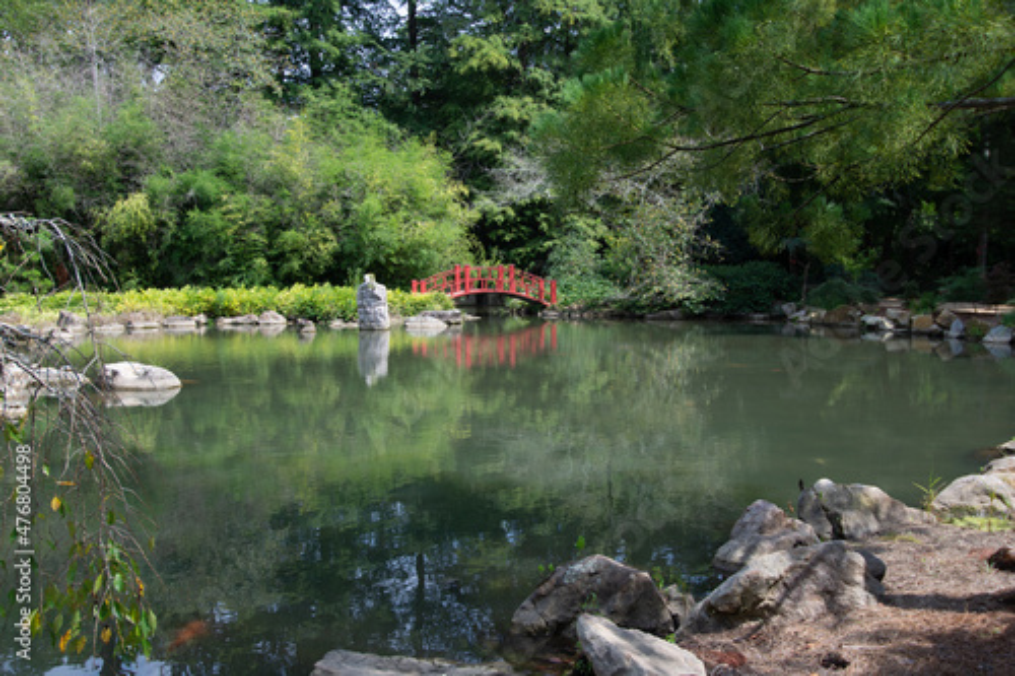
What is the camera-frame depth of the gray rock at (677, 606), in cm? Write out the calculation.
Edges: (664, 587), (680, 628)
Actual size parallel to the image plane ≈ 17.3 cm
Size in pixels = √((680 - 664)² + (628 - 587)²) = 44 px
Focal length ≈ 780 px
Distance = focal length · actual size / size in pixels = 780 · 17.3 / 44 = 306.7 cm
